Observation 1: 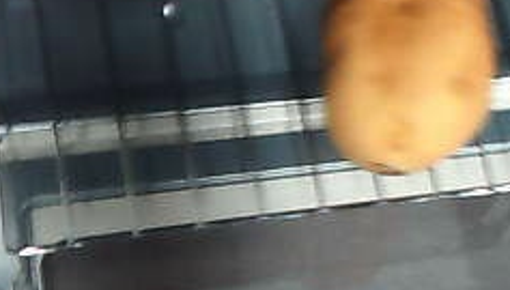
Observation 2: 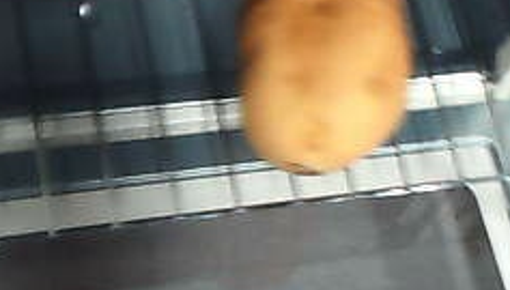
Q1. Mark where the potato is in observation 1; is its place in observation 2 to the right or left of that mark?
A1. left

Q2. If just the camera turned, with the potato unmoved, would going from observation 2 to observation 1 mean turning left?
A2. yes

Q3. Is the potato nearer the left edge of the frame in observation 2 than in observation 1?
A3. yes

